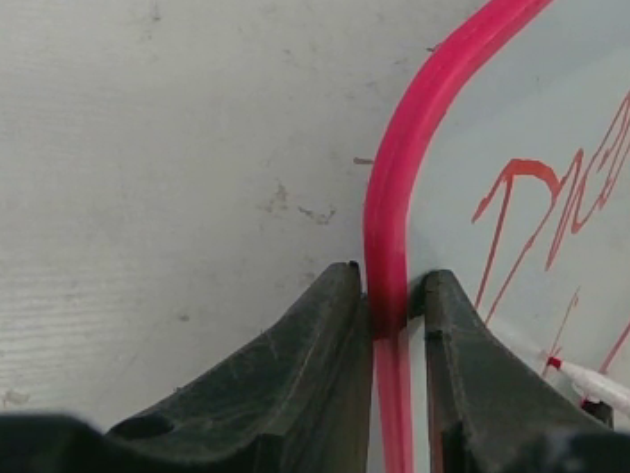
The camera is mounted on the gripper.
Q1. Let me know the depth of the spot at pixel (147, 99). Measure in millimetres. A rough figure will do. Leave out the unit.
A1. 368

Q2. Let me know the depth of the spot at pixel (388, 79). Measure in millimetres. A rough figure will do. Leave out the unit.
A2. 425

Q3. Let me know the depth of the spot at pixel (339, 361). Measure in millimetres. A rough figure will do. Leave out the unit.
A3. 99

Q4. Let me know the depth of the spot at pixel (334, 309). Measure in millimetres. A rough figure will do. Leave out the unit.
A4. 116

